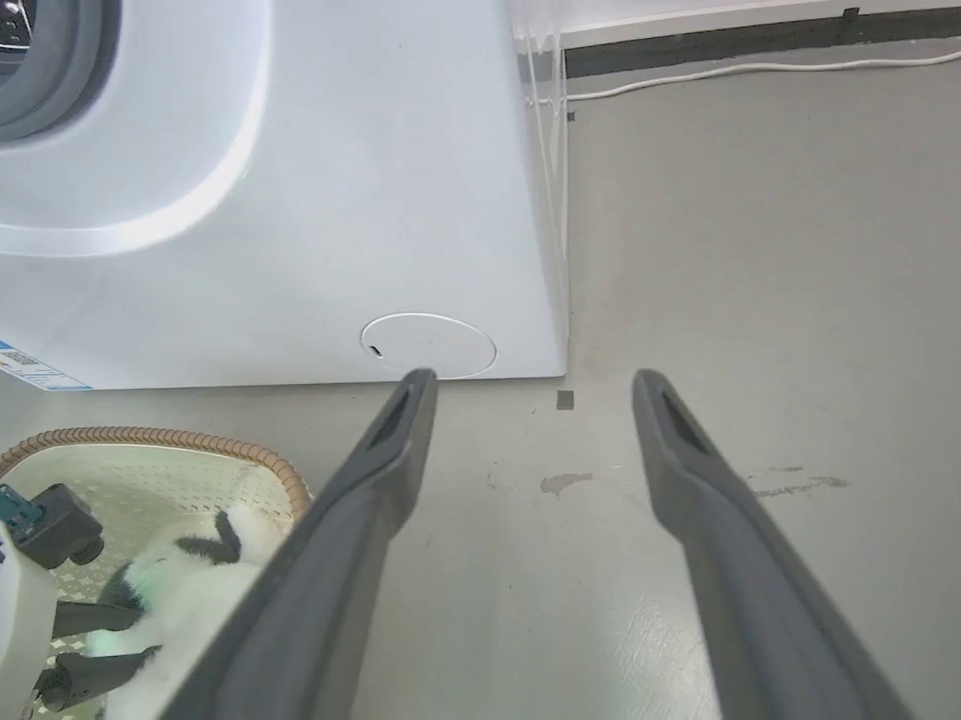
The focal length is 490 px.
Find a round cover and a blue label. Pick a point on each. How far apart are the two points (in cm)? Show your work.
Round cover: at (427, 346), depth ≈ 40.9 cm
Blue label: at (18, 363), depth ≈ 48.6 cm
Gap in the image plane ≈ 44.5 cm
Depth gap = 48.6 − 40.9 = 7.7 cm
Straight-line distance = √(gap in the image plane² + depth gap²) = √(44.5² + 7.7²) = 45.2 cm
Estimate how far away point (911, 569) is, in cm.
35.8
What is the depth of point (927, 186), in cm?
52.9
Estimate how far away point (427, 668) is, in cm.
37.8
